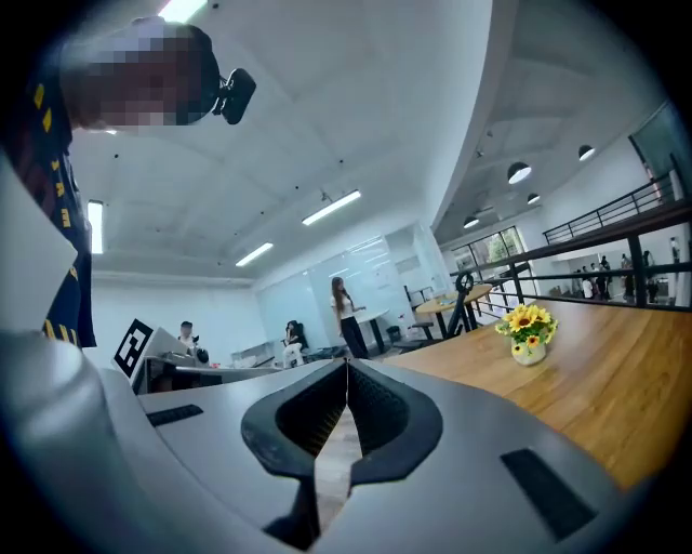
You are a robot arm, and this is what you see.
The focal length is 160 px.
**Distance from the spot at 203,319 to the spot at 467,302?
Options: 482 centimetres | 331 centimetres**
482 centimetres

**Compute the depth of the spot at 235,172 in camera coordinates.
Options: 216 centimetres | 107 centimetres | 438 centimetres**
216 centimetres

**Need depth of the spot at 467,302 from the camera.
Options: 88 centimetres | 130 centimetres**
130 centimetres

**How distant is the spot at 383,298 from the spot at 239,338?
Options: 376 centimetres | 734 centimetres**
376 centimetres

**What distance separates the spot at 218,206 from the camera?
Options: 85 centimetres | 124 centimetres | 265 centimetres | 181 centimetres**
265 centimetres

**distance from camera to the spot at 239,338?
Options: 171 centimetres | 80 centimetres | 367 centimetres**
367 centimetres

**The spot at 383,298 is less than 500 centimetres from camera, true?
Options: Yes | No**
Yes

